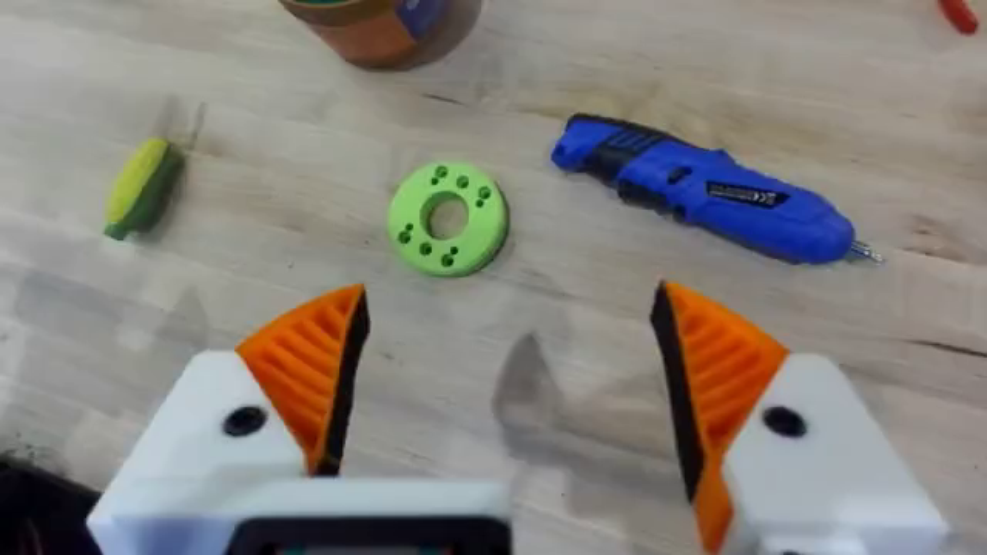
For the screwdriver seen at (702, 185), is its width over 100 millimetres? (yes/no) no
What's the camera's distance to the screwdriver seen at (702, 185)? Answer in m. 0.374 metres
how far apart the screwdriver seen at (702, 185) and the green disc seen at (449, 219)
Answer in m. 0.187 metres
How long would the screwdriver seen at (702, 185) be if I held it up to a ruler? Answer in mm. 233 millimetres
